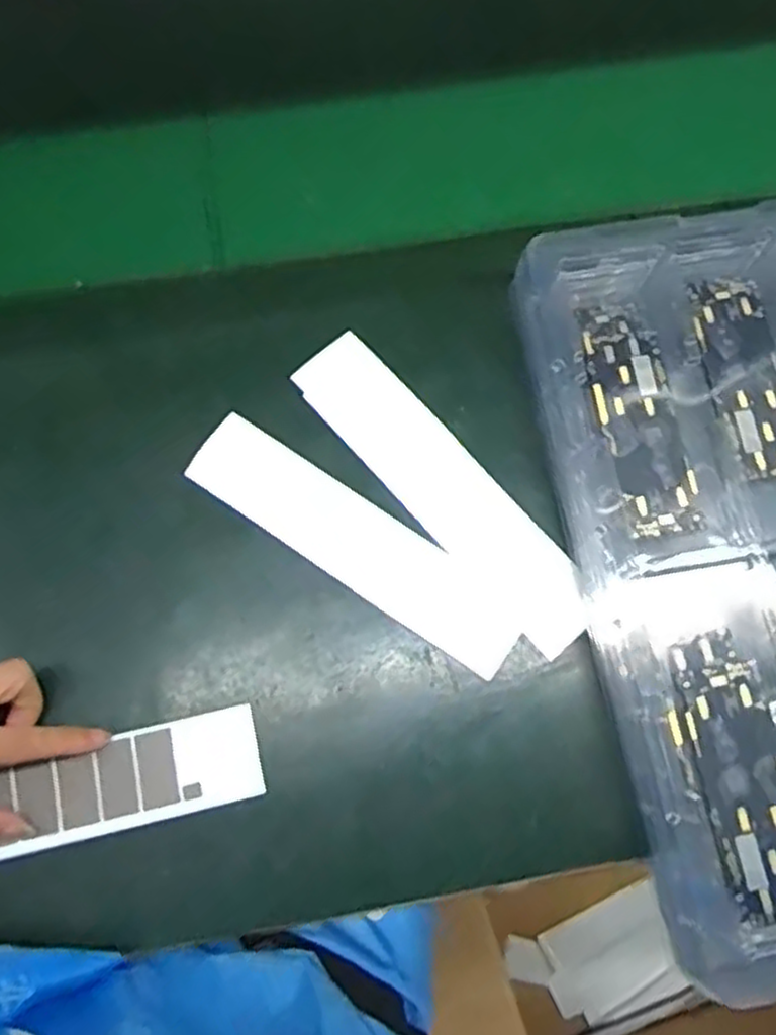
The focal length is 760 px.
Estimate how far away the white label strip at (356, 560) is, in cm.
44.3
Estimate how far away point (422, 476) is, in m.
0.45
